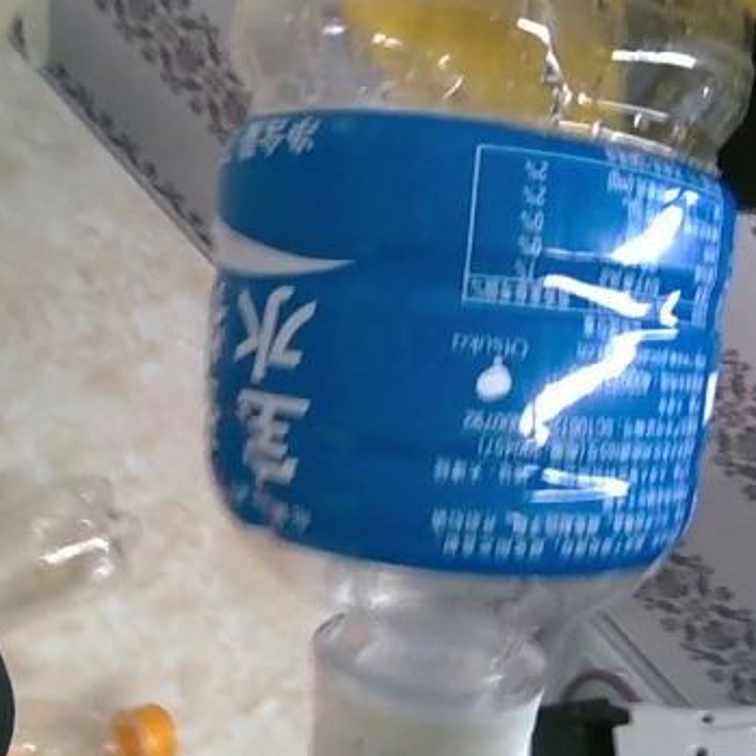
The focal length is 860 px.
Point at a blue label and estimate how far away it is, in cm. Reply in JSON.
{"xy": [468, 310], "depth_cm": 8.3}
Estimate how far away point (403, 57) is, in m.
0.087
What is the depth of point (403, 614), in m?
0.094
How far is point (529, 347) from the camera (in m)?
0.084
